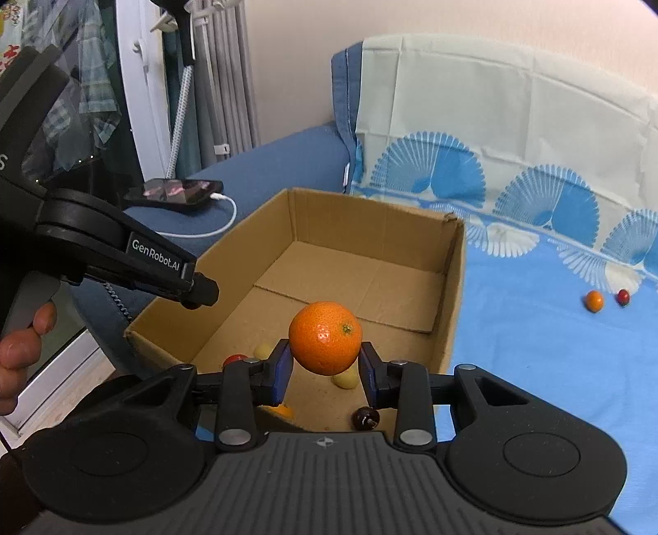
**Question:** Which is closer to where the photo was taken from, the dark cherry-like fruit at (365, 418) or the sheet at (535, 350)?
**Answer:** the dark cherry-like fruit

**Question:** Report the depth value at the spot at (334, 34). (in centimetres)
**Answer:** approximately 72 centimetres

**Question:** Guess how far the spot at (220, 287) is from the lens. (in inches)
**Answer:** approximately 15 inches

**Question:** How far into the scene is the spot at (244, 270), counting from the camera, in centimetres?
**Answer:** approximately 42 centimetres

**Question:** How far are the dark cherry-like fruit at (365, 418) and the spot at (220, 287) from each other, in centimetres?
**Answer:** approximately 24 centimetres

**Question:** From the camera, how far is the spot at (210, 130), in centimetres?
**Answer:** approximately 80 centimetres

